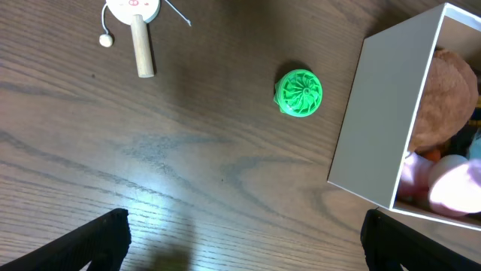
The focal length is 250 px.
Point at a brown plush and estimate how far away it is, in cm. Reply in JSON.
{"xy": [449, 94], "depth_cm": 23.4}
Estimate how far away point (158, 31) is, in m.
0.25
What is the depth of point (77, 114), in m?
0.24
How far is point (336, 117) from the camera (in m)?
0.30
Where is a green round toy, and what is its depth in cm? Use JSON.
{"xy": [297, 97], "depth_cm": 26.2}
